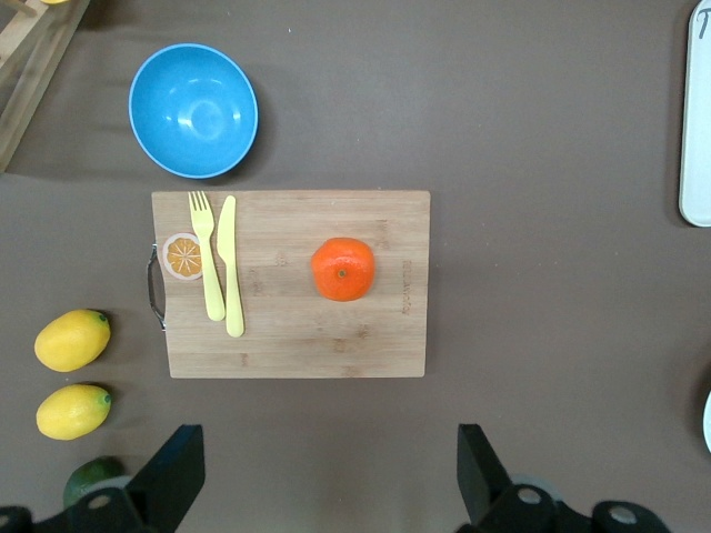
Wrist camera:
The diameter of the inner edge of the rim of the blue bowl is 123 mm.
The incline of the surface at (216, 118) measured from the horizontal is 3°.
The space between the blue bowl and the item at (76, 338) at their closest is 197 mm.
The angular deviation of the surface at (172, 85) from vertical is 47°.
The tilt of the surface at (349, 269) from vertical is 84°.
